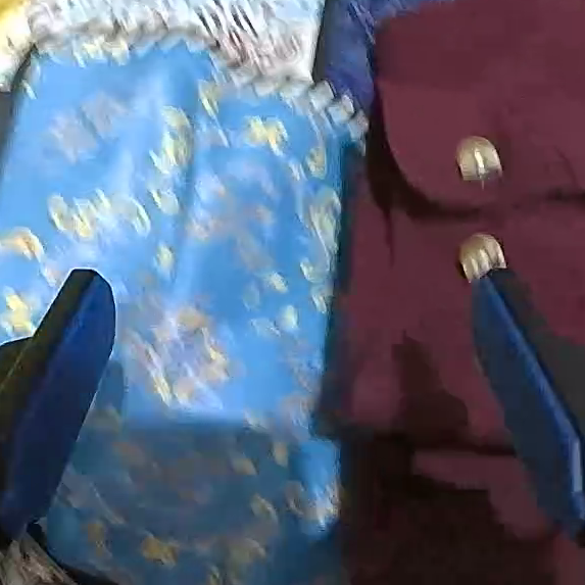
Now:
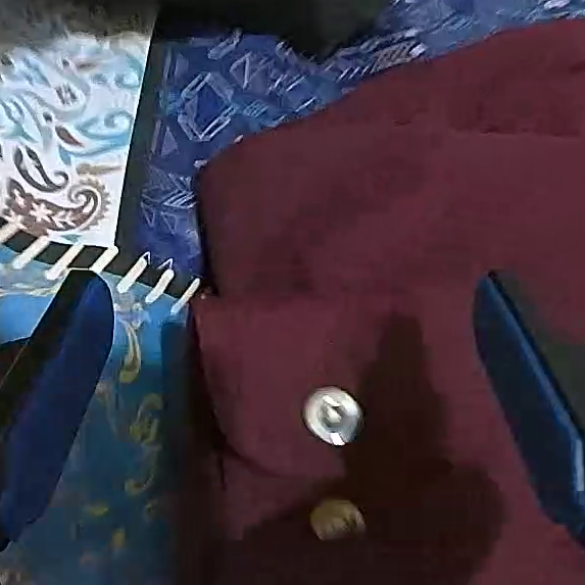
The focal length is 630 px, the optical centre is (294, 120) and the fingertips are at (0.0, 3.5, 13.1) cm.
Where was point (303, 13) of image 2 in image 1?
out of view
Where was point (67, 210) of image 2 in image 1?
[273, 52]
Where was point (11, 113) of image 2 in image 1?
out of view
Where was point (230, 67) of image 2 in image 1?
out of view
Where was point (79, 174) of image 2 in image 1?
[280, 31]
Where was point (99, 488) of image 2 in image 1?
[281, 262]
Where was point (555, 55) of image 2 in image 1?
out of view
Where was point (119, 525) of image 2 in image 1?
[292, 301]
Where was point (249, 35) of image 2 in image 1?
out of view
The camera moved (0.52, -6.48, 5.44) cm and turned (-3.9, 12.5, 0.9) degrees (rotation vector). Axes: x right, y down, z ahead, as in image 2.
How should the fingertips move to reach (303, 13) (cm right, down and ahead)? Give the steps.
Match in image 1: out of view, so can't triangulate
Depth ≈ 21.9 cm
Right of the camera = (x - centre x) * depth / focal length = (303 - 294) * 21.9 / 630 = 0.3 cm
Down from the camera = (y - centre y) * depth / focal length = (13 - 120) * 21.9 / 630 = -3.7 cm
From the fingertips = (right, down, depth) - fingertips = (0.3, -3.7, 21.9) - (0.0, 3.5, 13.1) = (0.3, -7.2, 8.8) cm
Between the fingers? no
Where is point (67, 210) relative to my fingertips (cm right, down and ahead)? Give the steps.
Match in image 1: (273, 52)
Lens distortion: noticeable, but triangulation still works here
Corrected for the turn = (273, 52) rotated by (3.9, -12.5, -0.9) degrees = (130, 7)
Shift in y = 7 - 210 = -203 px
Pixels from centre = 7 - 120 = -113 px
Depth = (focal length * move down - pixels from centre * move ahead) / shift = (630 * (-6.48) - (-113) * 5.44) / (-203) = (-4082.4 - (-614.72)) / (-203) = -3467.68 / (-203) = 17.1 cm
Right of the camera ≈ -6.4 cm
Down from the camera ≈ 2.6 cm
From the fingertips = (right, down, depth) - fingertips = (-6.4, 2.6, 17.1) - (0.0, 3.5, 13.1) = (-6.4, -0.9, 4.0) cm
Between the fingers? no
